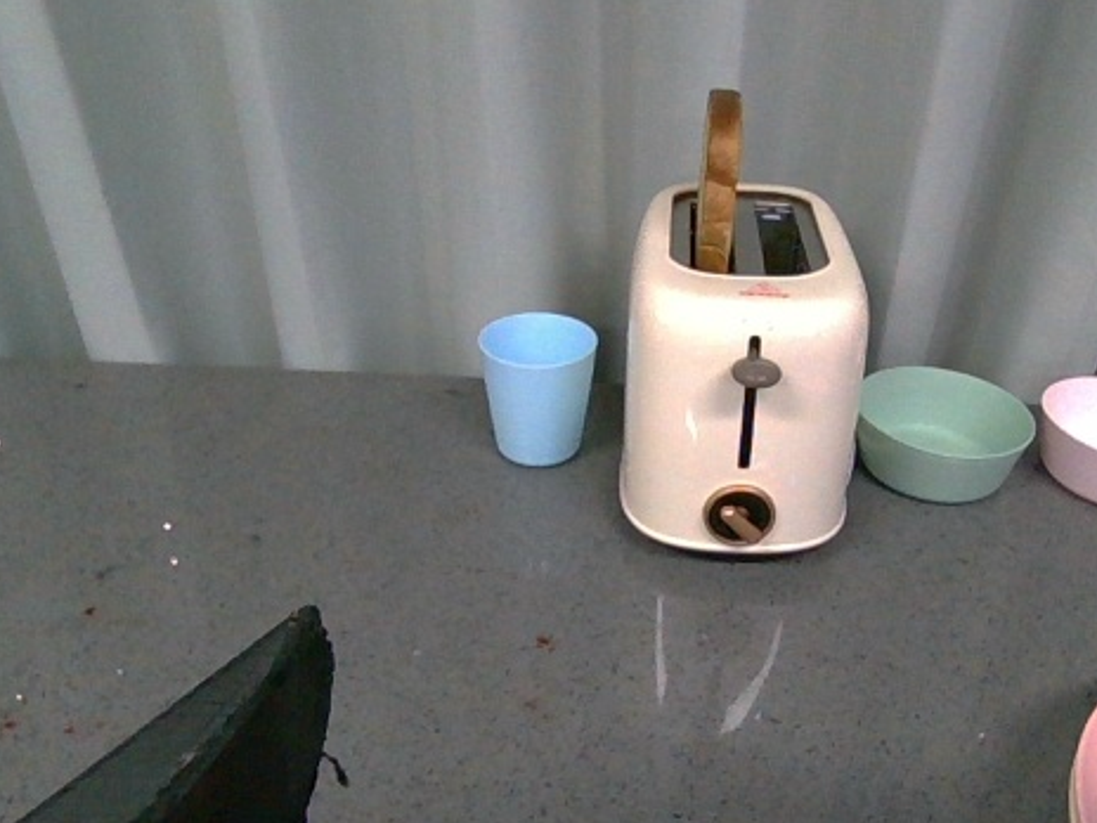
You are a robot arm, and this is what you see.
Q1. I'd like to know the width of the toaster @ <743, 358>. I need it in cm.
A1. 12.5

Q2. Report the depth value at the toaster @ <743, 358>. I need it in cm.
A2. 47.8

